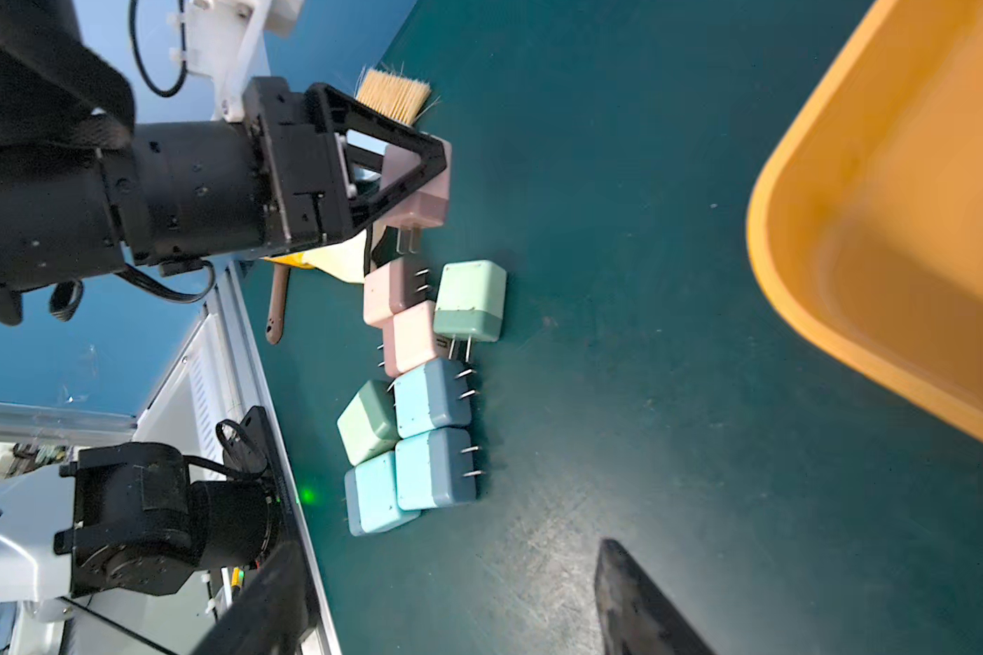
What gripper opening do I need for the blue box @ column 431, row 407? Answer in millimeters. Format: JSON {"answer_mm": 51}
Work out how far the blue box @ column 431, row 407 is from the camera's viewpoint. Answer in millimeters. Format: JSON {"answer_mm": 299}
